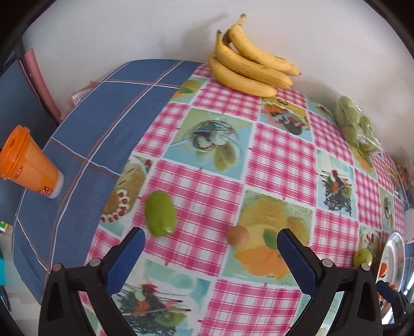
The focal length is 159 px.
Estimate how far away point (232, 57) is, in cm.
25.2
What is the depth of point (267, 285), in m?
0.161
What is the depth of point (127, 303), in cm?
13.7
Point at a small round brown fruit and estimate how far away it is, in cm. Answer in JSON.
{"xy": [237, 234], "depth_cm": 16.8}
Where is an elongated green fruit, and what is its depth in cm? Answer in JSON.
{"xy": [160, 213], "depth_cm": 16.3}
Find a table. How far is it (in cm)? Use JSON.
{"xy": [279, 155], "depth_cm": 24.1}
